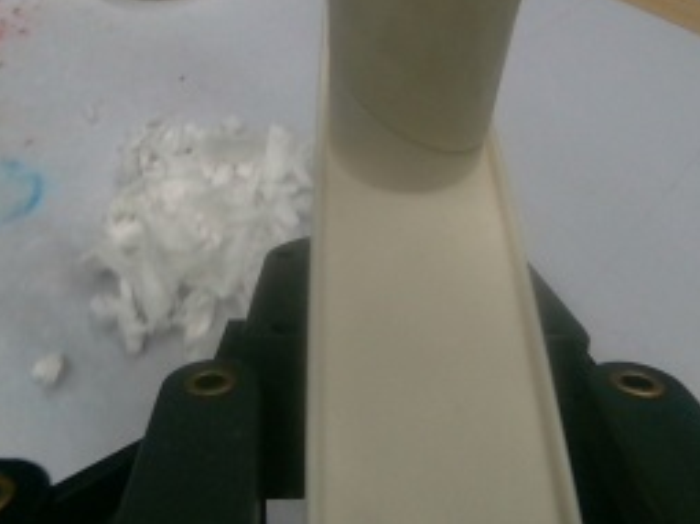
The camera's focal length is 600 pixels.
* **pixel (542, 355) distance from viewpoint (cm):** 7.6
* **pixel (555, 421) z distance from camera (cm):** 7.1
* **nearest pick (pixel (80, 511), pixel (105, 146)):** pixel (80, 511)
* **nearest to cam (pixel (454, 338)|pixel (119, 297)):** pixel (454, 338)
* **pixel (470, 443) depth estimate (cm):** 7.0
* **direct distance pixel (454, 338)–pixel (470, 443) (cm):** 1.4
